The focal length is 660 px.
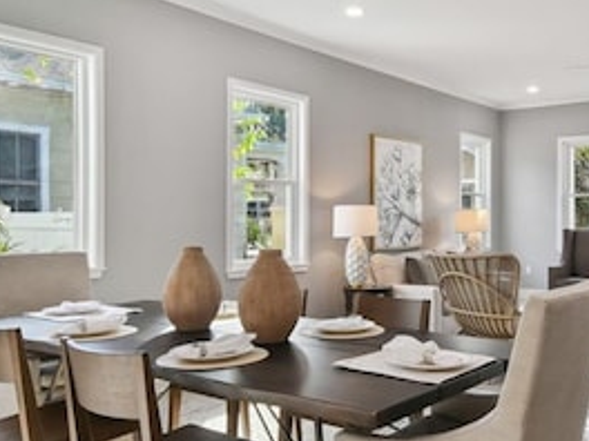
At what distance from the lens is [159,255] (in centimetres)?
462

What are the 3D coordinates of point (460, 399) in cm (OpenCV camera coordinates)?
(60, 64, 231)

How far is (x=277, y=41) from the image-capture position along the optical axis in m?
5.47

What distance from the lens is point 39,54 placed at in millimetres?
4145

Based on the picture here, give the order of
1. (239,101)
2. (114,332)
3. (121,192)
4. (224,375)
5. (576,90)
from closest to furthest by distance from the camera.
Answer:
(224,375)
(114,332)
(121,192)
(239,101)
(576,90)

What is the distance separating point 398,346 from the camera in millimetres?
1944

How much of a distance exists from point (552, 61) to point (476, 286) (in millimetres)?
3018

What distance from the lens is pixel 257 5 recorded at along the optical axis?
15.9 ft

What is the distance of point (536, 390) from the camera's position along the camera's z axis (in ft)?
4.72

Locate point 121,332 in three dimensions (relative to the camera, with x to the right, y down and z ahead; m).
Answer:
(-0.61, 0.41, 2.58)

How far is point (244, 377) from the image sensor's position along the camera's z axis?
6.16 ft

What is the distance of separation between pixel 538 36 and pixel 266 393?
465 cm

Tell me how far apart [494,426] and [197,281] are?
4.38 feet

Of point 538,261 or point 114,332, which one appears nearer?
point 114,332

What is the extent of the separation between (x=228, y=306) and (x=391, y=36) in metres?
2.78

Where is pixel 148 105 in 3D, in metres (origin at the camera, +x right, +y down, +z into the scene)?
(-0.93, -0.76, 4.55)

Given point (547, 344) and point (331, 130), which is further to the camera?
point (331, 130)

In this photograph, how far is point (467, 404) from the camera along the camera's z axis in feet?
7.42

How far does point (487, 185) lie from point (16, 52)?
617 centimetres

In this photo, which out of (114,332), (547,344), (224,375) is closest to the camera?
(547,344)

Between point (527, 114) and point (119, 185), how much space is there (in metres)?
6.02

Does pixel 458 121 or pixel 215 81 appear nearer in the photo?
pixel 215 81

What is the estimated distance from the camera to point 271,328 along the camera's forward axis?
2.33 meters
